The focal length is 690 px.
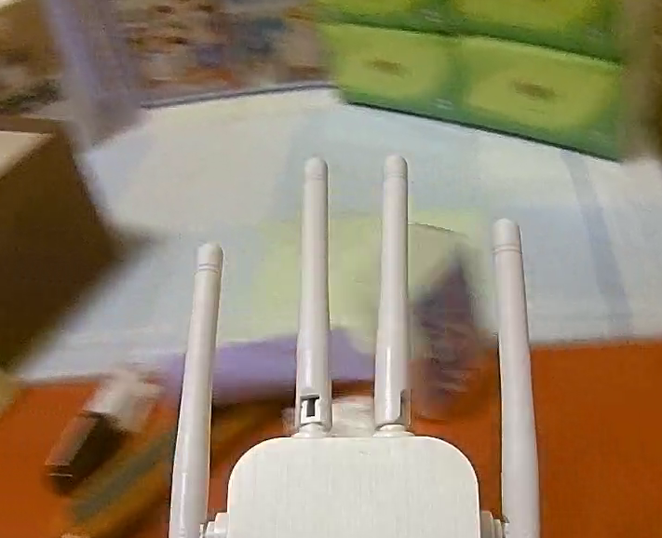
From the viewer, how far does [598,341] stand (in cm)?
36.1

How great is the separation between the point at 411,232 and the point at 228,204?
0.240m

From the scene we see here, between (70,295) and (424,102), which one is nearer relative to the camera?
(70,295)

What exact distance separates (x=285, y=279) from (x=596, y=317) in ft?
0.644

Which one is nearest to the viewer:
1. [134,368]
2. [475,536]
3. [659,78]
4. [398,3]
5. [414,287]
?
[475,536]

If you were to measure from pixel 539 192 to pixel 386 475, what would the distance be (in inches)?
15.04

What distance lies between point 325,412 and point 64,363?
0.335 meters

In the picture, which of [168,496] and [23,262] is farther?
[23,262]

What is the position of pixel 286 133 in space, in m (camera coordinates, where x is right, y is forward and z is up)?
(-0.039, 0.608, 0.121)

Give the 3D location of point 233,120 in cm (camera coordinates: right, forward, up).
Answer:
(-9.2, 65.1, 14.3)

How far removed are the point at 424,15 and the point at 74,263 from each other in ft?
1.039

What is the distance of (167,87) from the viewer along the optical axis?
27.34 inches

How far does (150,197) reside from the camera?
1.869ft

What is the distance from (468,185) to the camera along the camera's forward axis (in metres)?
0.495

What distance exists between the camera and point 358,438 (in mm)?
137

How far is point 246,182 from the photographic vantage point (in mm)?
555

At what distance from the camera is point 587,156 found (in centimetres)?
50.0

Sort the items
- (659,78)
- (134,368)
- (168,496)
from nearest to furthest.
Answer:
(168,496), (134,368), (659,78)

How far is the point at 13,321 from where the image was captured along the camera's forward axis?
43.9cm

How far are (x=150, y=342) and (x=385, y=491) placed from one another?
1.068ft

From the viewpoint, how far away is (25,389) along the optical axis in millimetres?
422

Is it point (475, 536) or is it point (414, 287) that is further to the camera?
point (414, 287)

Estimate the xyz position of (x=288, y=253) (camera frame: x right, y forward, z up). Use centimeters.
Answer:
(-2.9, 47.3, 1.1)
